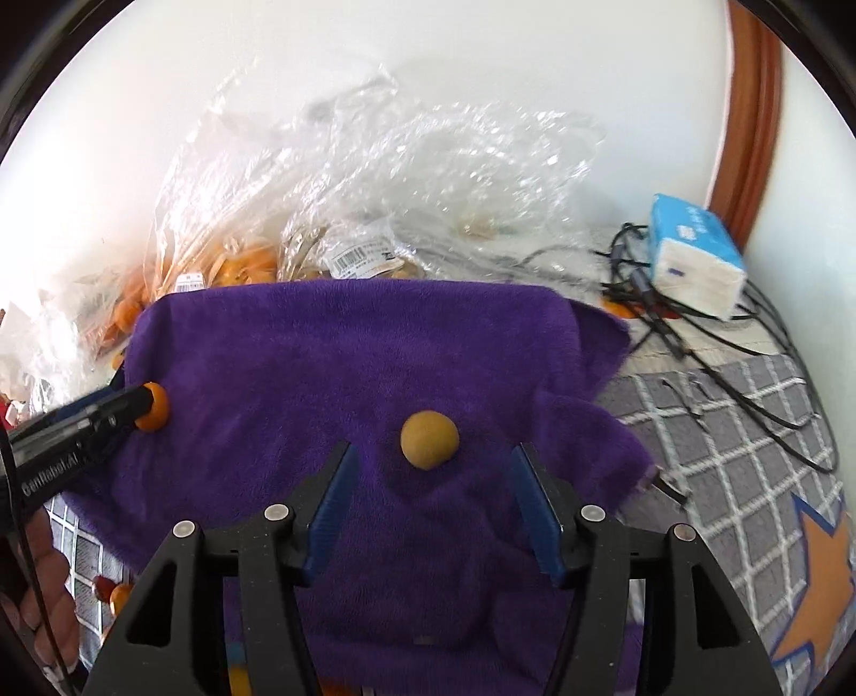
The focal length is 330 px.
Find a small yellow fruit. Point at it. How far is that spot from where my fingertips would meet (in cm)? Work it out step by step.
Where the fingertips would meet: at (437, 455), depth ≈ 12.9 cm
Small yellow fruit: at (429, 436), depth ≈ 14.6 cm
Ahead = object depth - fingertip depth = 14.6 - 12.9 = 1.7 cm
Right of the fingertips ≈ -0.3 cm
Down from the fingertips ≈ -0.4 cm
Total distance = sqrt(ahead^2 + right^2 + down^2) = sqrt(1.7^2 + (-0.3)^2 + (-0.4)^2) = 1.8 cm
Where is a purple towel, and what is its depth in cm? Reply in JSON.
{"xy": [432, 598], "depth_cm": 11.6}
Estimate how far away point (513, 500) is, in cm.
14.1
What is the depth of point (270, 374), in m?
0.202
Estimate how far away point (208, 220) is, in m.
0.246
